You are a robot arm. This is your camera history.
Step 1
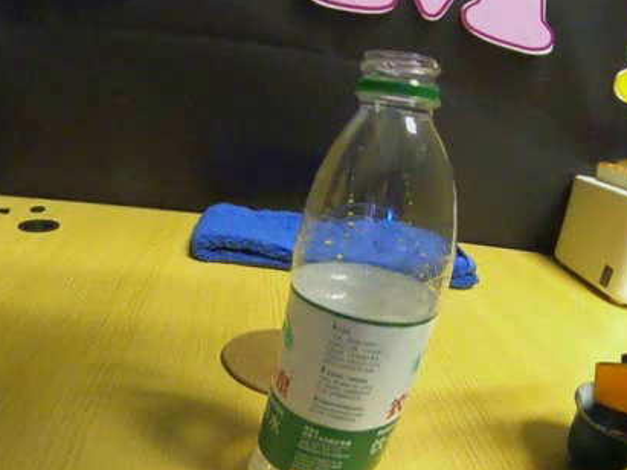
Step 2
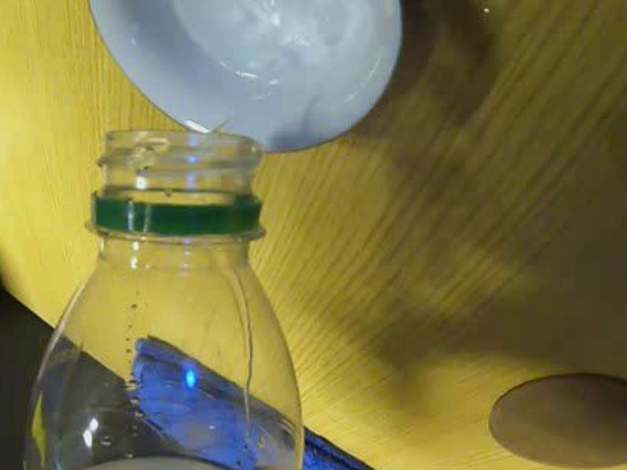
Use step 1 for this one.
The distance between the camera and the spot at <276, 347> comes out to 375 mm.
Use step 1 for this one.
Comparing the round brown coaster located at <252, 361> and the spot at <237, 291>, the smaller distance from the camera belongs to the round brown coaster located at <252, 361>.
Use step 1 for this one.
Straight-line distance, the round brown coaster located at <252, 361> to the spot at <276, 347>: 32 mm.
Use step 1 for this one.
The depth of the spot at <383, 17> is 556 mm.
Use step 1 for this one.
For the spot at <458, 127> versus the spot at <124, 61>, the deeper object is the spot at <458, 127>.
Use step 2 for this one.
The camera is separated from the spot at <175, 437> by 72 mm.
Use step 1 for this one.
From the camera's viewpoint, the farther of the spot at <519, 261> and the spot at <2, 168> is the spot at <519, 261>.
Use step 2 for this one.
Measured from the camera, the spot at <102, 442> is 69 mm away.
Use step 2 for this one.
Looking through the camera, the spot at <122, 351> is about 73 mm away.
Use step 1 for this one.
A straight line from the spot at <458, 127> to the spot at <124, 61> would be 447 mm long.
